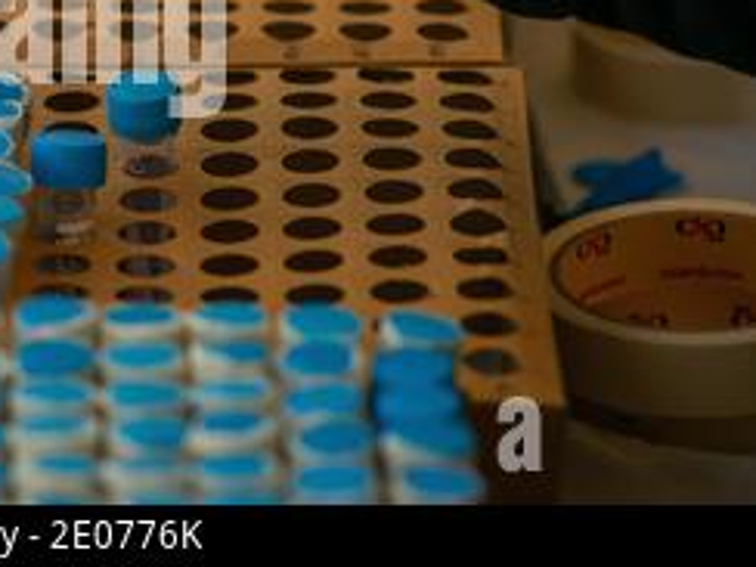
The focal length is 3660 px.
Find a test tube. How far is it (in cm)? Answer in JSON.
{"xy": [66, 184], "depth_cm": 85.4}
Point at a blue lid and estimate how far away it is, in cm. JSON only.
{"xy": [416, 404], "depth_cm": 74.9}
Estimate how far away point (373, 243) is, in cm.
85.8
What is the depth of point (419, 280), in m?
0.841
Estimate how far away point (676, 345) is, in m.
0.870
